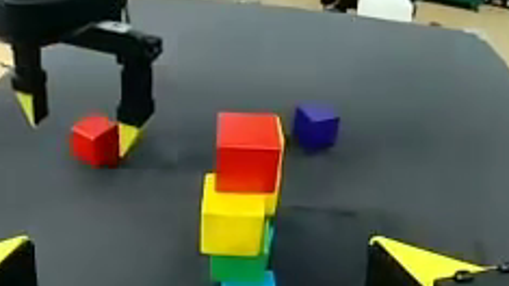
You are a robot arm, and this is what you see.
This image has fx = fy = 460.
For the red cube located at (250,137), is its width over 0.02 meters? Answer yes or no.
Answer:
yes
